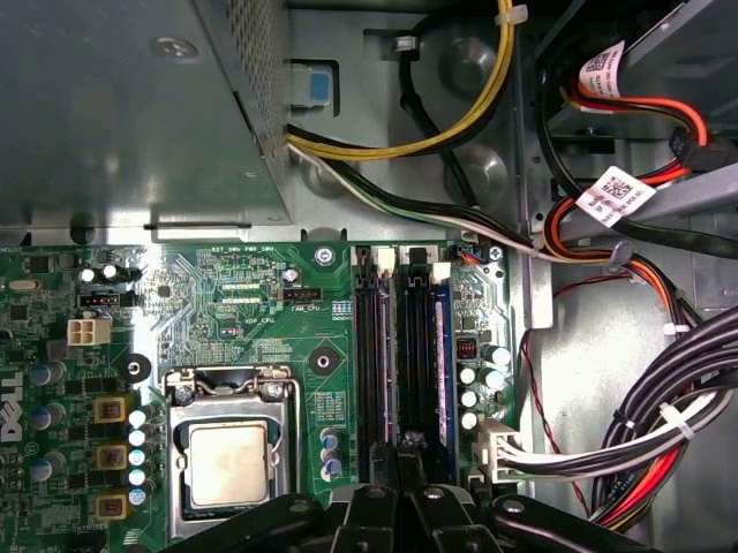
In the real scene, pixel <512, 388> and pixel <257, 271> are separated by 11.5 centimeters, point to point.
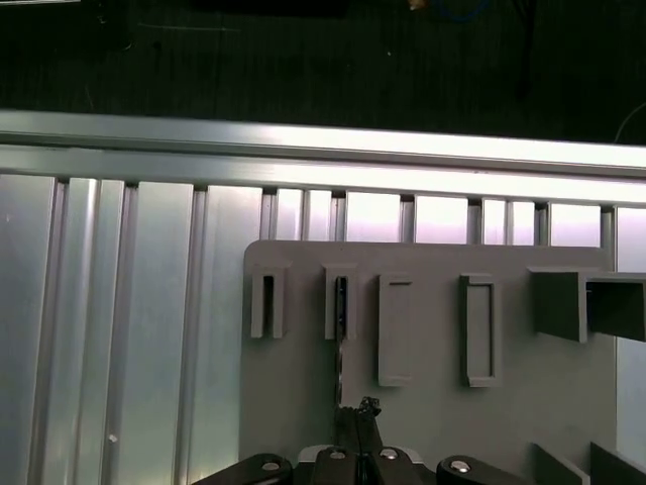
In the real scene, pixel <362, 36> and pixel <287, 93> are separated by 25.0 centimeters, point to point.
